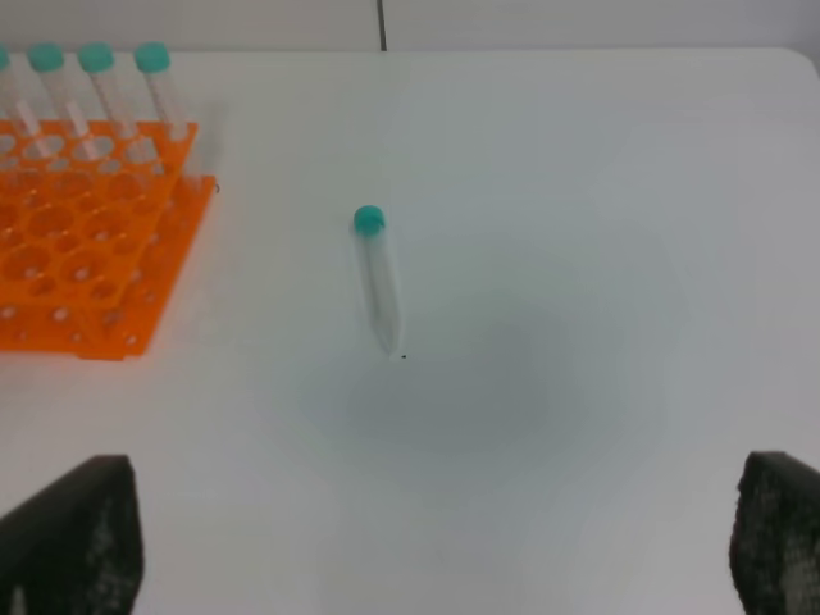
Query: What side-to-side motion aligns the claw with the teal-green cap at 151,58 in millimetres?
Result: Left 162 mm.
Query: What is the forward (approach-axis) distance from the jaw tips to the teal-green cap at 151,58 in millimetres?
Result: 411 mm.
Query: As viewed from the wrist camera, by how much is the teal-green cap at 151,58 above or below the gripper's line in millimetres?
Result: Up 35 mm.
